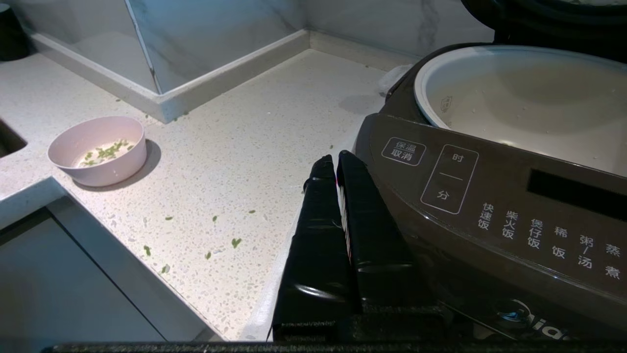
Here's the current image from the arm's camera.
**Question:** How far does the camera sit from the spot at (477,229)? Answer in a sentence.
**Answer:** In camera coordinates, the spot at (477,229) has a depth of 14.6 cm.

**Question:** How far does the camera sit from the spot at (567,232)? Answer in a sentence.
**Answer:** In camera coordinates, the spot at (567,232) has a depth of 14.5 cm.

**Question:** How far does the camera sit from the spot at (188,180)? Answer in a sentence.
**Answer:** In camera coordinates, the spot at (188,180) has a depth of 43.6 cm.

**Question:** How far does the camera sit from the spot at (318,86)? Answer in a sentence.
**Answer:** In camera coordinates, the spot at (318,86) has a depth of 62.6 cm.

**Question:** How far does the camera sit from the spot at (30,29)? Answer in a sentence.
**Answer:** In camera coordinates, the spot at (30,29) has a depth of 70.1 cm.

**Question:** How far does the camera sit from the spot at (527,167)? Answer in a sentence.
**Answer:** In camera coordinates, the spot at (527,167) has a depth of 17.0 cm.

